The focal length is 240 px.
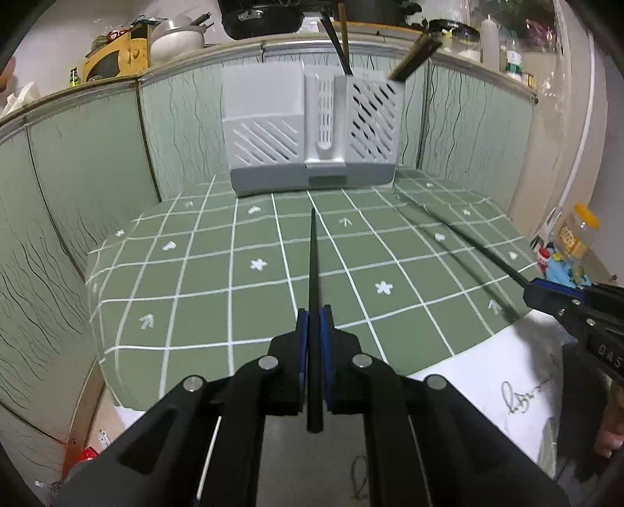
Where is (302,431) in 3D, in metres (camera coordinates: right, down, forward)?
(-0.005, 0.094, 0.105)

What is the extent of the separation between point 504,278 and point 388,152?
0.741ft

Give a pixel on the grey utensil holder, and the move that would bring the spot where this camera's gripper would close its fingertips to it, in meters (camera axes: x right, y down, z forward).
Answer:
[312,132], offset (0.001, -0.198, 0.149)

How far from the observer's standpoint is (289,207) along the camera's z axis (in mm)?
285

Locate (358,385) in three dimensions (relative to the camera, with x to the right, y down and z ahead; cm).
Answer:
(1.6, 4.2, 7.1)

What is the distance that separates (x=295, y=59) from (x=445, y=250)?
0.608 m

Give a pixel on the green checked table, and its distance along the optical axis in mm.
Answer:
[194, 304], 172 mm

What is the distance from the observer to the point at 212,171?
699 mm

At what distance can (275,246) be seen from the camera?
0.226 m

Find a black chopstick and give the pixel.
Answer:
(312, 265)

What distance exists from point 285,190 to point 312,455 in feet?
0.984

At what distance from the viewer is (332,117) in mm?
268

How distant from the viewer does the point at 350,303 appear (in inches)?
6.88

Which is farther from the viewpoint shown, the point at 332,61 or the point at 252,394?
the point at 332,61

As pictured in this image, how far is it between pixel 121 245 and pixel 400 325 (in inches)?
12.26

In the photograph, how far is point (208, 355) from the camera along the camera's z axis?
13.9cm

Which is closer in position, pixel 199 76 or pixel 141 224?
pixel 141 224

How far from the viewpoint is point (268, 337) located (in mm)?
153

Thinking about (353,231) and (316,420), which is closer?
(316,420)

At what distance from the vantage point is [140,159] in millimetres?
621
